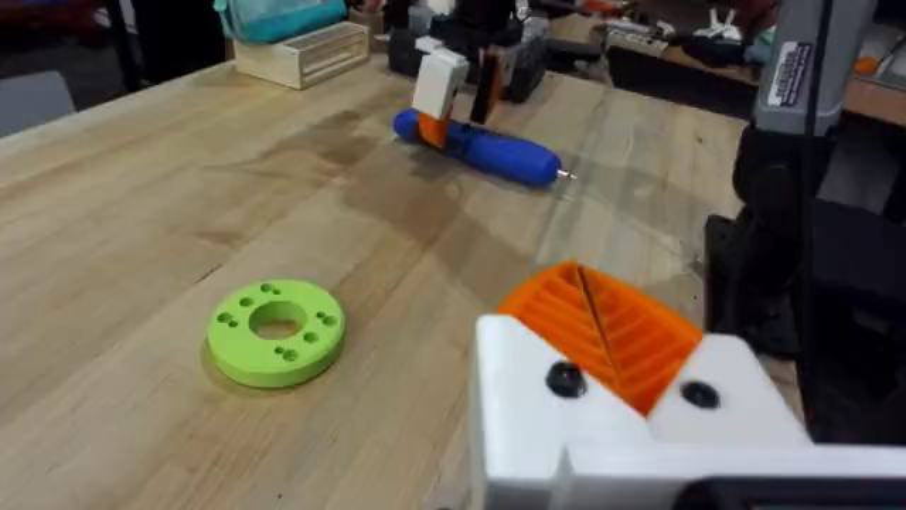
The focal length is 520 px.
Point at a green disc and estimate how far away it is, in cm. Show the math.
Position in the image: (265, 363)
Endpoints: (207, 334), (343, 334)
Apparent size = 343 − 207 = 136 px
Actual size ≈ 8.7 cm
Distance from the camera = focal length × actual size / apparent size = 520 × 8.7 / 136 = 33.3 cm
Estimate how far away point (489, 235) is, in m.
0.50
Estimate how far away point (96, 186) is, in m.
0.48
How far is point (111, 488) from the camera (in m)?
0.27
